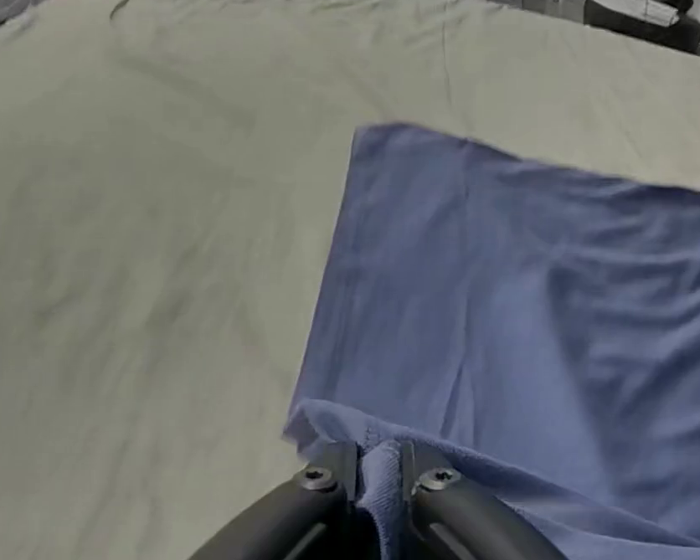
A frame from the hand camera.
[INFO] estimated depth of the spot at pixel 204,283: 29.7 centimeters
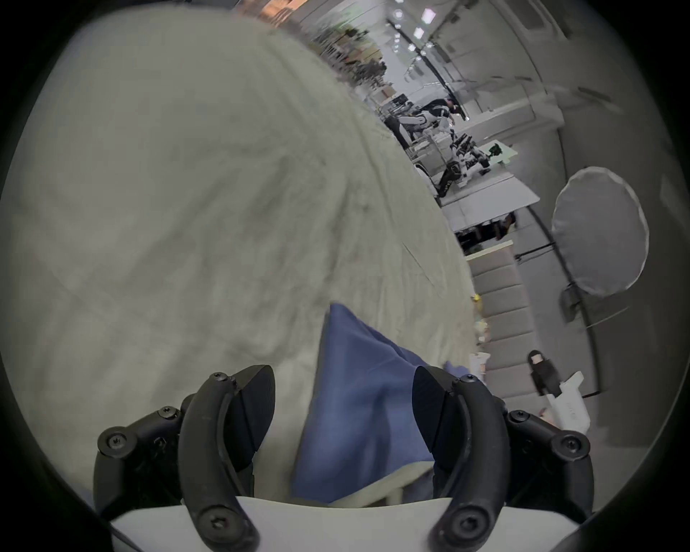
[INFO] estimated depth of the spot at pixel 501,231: 342.3 centimeters
